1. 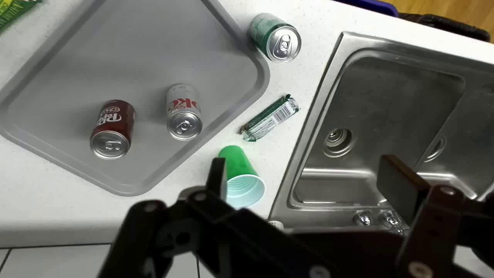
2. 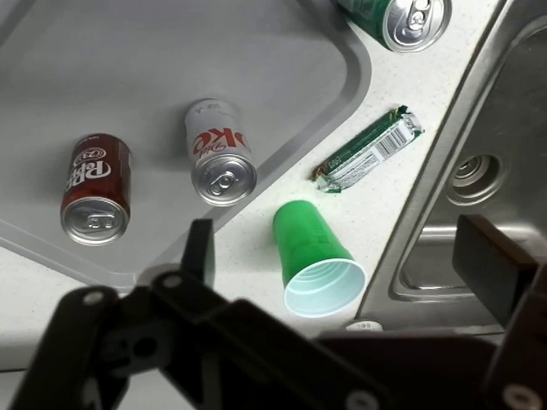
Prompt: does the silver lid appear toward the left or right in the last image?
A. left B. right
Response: B.

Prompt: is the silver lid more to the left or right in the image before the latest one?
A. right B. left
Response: B.

